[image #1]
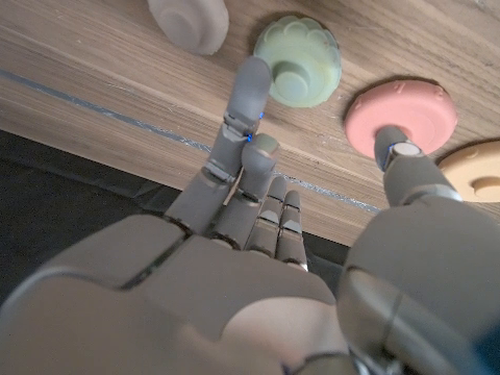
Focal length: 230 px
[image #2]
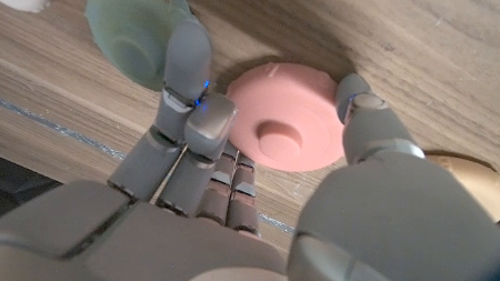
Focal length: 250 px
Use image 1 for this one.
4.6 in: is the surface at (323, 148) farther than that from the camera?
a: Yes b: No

a

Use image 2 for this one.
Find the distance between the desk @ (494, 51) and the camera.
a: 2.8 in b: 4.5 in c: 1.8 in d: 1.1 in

b

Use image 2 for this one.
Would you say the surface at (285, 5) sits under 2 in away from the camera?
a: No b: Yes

a

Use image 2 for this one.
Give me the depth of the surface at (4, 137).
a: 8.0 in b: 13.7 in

b

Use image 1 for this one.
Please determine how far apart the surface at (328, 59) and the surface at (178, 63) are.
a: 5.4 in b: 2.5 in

a

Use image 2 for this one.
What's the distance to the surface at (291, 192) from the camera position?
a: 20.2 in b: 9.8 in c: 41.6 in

b

